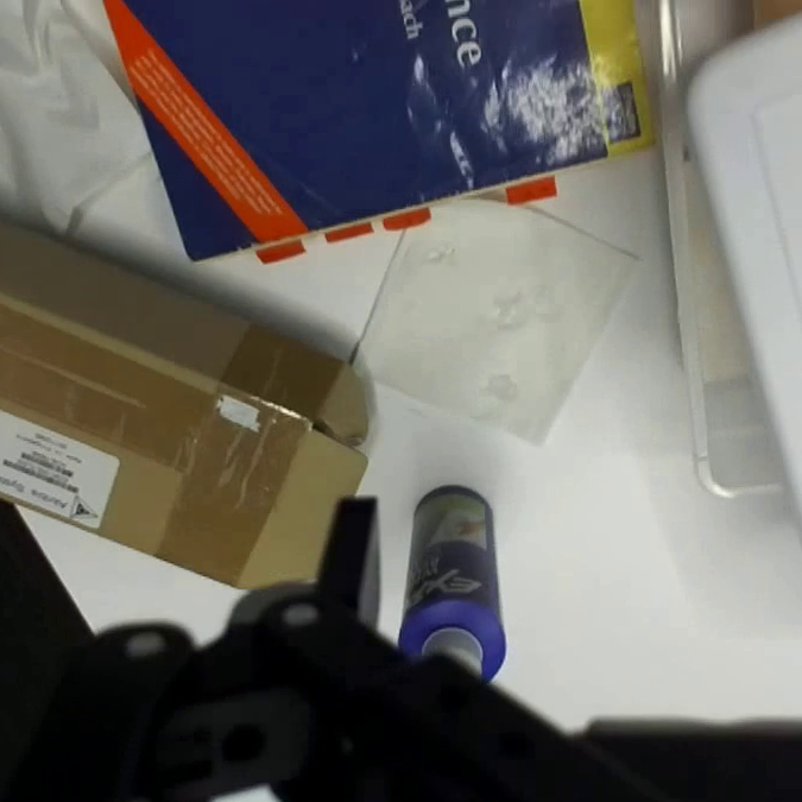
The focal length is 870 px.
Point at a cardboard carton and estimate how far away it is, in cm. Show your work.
Position in the image: (73, 392)
Opposite edges: (10, 499), (112, 266)
Size in the image = √((112 − 10)² + (499 − 266)²) = 254 px
Actual size ≈ 14.2 cm
Distance = focal length × actual size / size in the image = 870 × 14.2 / 254 = 48.6 cm
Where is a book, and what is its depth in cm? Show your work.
Position in the image: (393, 106)
Opposite edges: (146, 130), (642, 130)
Size in the image = 642 − 146 = 496 px
Actual size ≈ 23.9 cm
Distance = focal length × actual size / size in the image = 870 × 23.9 / 496 = 41.9 cm
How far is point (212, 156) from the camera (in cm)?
42.7
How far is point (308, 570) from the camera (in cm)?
50.6
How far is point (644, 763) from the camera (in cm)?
9.0
